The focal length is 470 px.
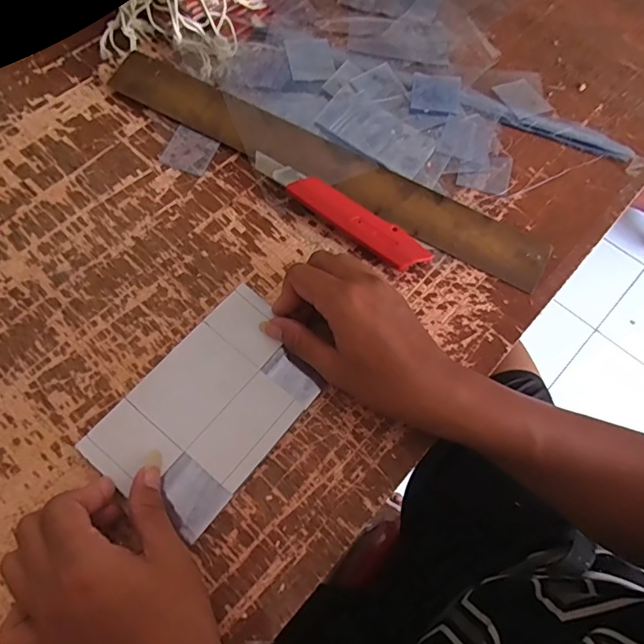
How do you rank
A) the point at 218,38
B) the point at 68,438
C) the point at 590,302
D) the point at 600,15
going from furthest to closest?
the point at 590,302 > the point at 600,15 > the point at 218,38 > the point at 68,438

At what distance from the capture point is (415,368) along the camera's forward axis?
0.306 metres

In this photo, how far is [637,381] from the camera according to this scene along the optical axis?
1.377 metres

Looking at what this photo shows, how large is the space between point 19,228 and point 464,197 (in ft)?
1.290

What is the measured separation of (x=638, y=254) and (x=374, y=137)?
4.610ft

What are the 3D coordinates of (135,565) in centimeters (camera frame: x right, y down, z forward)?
(-10.1, 13.2, 25.1)

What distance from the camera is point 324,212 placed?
15.72 inches

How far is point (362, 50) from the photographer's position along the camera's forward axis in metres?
0.488

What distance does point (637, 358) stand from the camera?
1.347 metres

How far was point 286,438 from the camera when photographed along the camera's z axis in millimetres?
343

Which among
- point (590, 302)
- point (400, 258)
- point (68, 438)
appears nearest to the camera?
point (68, 438)

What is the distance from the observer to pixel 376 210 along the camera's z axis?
0.415 meters

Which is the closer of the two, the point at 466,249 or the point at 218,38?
the point at 466,249

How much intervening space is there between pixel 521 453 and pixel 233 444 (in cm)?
19.6

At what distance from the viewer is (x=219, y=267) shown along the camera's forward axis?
394mm

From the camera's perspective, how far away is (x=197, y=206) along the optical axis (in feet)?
1.371

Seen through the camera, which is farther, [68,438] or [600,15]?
[600,15]

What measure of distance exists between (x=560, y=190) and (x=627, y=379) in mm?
1204

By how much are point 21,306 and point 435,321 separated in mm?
333

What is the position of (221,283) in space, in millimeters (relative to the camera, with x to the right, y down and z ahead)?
(-83, -32, 389)

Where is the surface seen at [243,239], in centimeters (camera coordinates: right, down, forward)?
(-6.8, -7.1, 40.6)

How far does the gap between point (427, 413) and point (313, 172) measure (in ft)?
0.811

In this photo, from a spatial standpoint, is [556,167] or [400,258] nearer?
[400,258]
